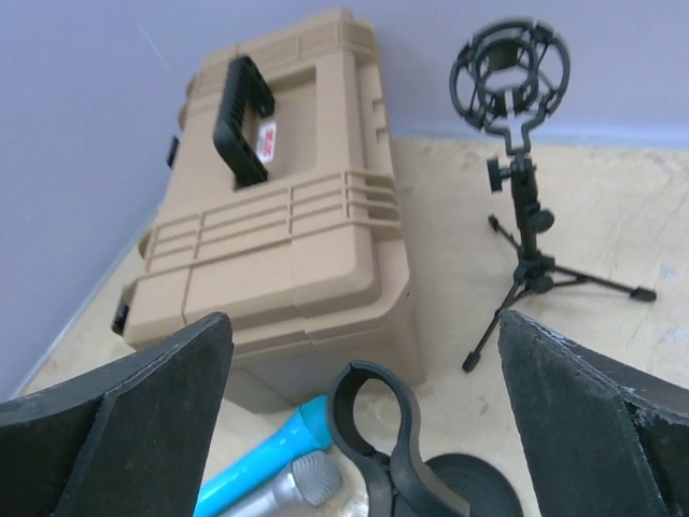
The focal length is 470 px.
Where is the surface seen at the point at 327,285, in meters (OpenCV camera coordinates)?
(-0.011, 0.019, 0.326)

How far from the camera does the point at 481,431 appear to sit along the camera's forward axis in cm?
43.5

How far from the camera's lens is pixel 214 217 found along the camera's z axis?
1.335ft

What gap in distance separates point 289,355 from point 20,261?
0.55 metres

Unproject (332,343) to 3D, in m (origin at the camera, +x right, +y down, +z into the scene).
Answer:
(-0.009, 0.064, 0.354)

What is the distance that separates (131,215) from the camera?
858 millimetres

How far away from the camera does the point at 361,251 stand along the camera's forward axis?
33.3cm

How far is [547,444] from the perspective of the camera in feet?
0.34

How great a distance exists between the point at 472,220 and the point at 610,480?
52.5 centimetres

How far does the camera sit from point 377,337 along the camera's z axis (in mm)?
351

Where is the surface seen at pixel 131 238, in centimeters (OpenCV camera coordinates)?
(-38.3, -3.6, 85.9)

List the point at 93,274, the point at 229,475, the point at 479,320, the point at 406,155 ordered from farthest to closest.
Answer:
1. the point at 93,274
2. the point at 406,155
3. the point at 479,320
4. the point at 229,475

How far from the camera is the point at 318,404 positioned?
0.47 metres

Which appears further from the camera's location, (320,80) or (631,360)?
(320,80)

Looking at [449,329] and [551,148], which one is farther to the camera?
[551,148]

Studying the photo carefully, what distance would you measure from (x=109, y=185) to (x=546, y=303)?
0.72 meters

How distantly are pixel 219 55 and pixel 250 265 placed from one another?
358 millimetres

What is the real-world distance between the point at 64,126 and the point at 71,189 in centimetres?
9.6

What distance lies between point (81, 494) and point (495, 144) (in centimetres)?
65.5

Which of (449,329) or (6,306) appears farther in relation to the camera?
(6,306)

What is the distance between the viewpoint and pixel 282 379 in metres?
0.44

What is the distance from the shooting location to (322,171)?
393 mm

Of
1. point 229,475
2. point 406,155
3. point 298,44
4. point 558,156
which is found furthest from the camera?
point 406,155
